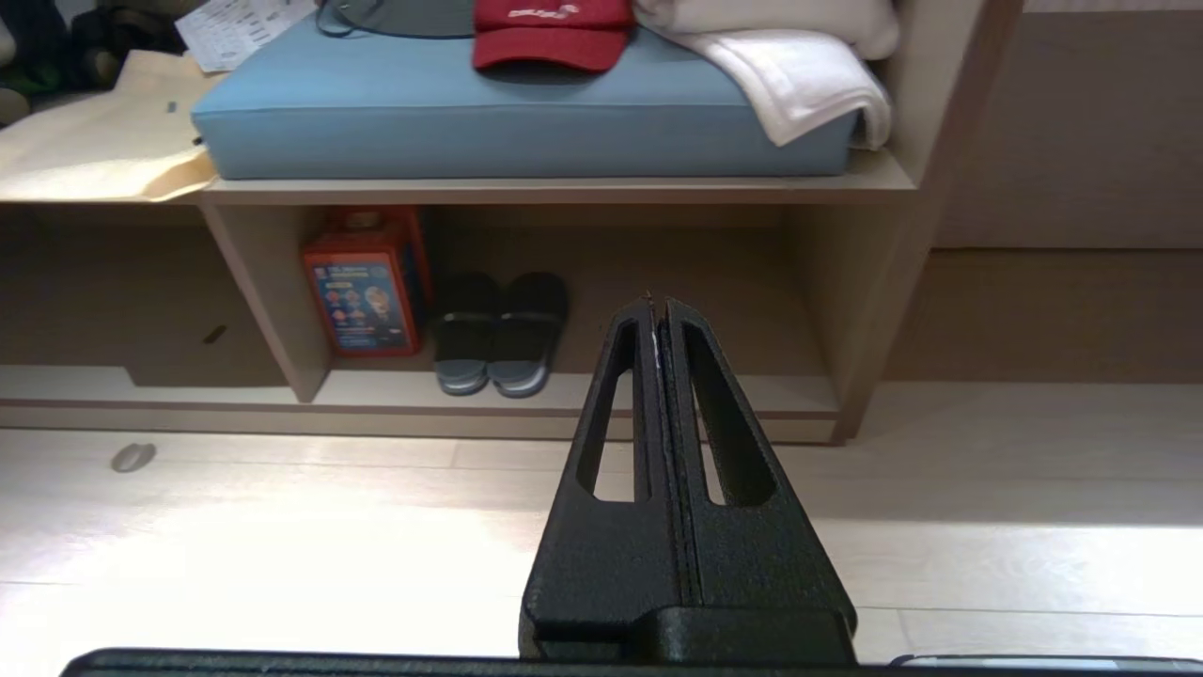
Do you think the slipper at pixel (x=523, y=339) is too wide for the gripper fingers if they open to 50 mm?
yes
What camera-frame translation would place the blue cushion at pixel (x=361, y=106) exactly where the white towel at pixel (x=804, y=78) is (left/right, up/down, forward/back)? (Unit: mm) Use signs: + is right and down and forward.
454, -18, -27
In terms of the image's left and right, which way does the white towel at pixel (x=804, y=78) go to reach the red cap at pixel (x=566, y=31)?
left
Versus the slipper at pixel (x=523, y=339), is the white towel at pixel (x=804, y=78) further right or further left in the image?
right
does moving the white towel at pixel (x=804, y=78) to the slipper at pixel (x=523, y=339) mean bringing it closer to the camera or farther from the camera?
farther
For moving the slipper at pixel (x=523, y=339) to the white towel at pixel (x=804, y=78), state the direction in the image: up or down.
up
